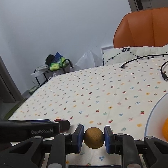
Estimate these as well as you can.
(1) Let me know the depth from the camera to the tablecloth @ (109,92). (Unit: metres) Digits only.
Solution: 0.302
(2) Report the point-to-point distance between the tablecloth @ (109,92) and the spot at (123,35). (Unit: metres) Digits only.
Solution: 0.567
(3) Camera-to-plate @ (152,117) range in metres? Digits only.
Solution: 0.143
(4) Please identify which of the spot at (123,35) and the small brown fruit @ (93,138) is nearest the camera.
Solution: small brown fruit @ (93,138)
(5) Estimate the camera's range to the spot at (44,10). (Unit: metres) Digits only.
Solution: 1.655
